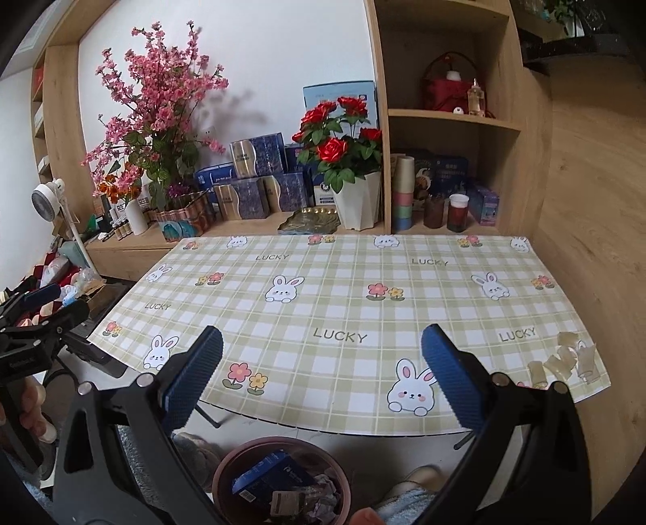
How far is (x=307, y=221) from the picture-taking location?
91.1cm

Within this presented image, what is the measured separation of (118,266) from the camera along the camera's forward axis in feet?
3.750

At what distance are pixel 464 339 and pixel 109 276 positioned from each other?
1927mm

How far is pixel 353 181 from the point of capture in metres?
0.633

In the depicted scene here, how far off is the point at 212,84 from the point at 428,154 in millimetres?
888

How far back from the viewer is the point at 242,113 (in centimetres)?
95.9

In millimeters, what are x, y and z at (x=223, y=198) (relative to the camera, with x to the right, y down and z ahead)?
(-433, -261, 994)

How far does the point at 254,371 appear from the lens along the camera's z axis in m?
0.374

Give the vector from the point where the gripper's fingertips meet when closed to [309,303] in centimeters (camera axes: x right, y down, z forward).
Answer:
(-2.9, 5.5, 37.5)

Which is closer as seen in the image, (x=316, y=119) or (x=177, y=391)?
(x=177, y=391)

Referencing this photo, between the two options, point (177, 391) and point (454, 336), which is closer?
point (177, 391)

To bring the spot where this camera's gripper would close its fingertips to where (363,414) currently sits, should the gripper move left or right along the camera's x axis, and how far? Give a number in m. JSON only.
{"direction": "right", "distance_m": 0.054}

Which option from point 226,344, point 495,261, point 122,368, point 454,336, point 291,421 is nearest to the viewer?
point 291,421

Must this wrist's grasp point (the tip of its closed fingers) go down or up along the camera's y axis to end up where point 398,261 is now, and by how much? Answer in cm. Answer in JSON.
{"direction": "up", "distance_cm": 3.1}

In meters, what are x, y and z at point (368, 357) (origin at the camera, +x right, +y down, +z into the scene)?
(0.073, 0.160, 0.378)

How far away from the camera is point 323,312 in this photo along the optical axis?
478 millimetres

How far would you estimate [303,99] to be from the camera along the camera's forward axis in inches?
34.95

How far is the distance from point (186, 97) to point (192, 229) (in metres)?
0.610

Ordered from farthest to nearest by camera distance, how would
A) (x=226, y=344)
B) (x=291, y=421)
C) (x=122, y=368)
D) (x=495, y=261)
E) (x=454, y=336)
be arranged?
(x=122, y=368) > (x=495, y=261) > (x=226, y=344) > (x=454, y=336) > (x=291, y=421)

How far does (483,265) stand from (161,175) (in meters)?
1.380

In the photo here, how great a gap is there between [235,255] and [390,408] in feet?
1.926

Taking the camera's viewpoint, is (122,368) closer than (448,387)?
No

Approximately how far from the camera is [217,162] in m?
1.122

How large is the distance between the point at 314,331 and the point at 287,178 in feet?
2.222

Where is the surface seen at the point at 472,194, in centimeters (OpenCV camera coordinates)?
(56.7, -24.6, 79.8)

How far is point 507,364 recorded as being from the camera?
306 mm

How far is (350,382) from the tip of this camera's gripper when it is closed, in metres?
0.265
